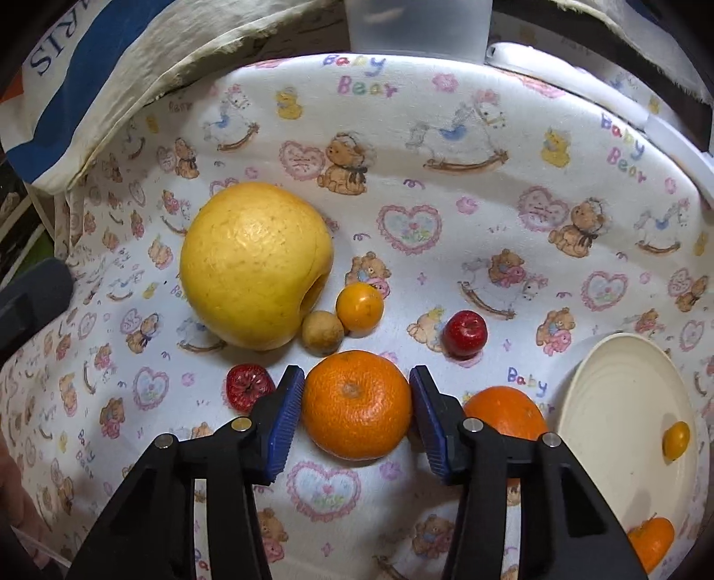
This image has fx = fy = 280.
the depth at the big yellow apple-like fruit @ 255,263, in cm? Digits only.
10.5

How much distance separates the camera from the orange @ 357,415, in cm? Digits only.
9.8

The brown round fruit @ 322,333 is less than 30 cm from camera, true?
yes

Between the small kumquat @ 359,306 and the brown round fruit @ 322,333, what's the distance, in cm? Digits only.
2.5

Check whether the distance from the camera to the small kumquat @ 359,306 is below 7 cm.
no

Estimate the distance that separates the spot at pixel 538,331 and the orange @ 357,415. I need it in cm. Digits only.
13.2

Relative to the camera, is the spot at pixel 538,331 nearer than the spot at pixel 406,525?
no

